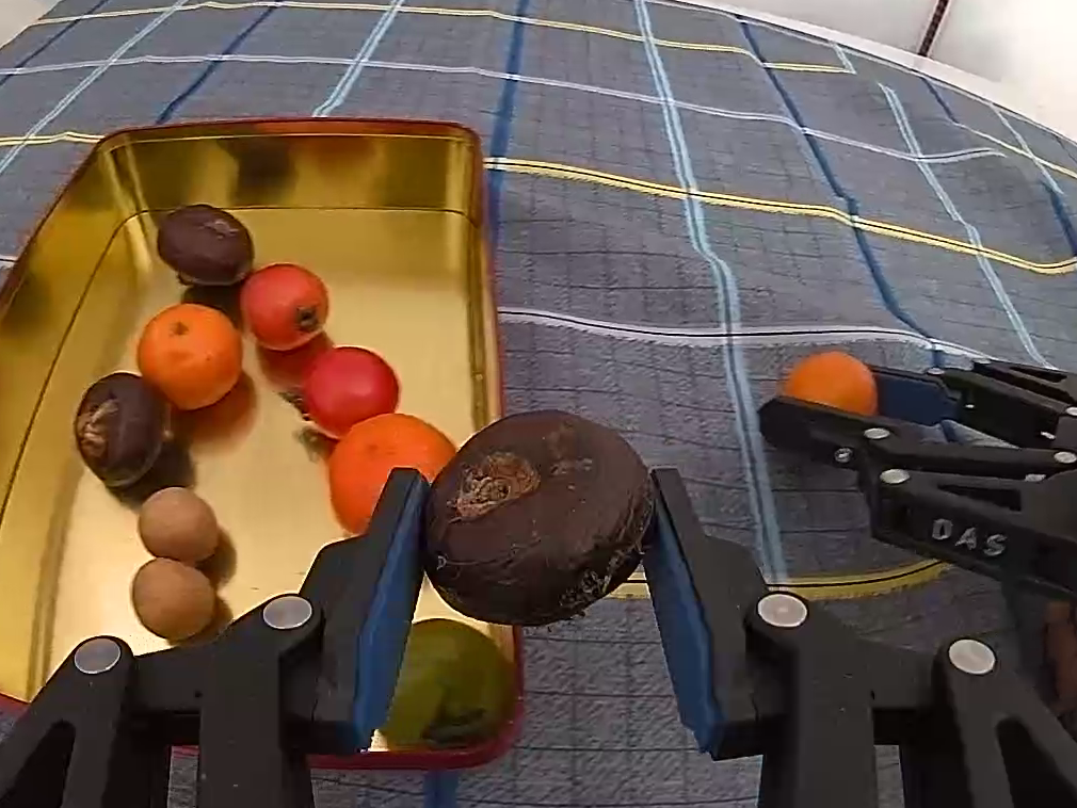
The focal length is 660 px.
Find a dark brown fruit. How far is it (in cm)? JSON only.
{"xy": [543, 506], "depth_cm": 9.7}
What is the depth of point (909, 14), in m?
0.695
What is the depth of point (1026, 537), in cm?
11.9
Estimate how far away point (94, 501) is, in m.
0.179
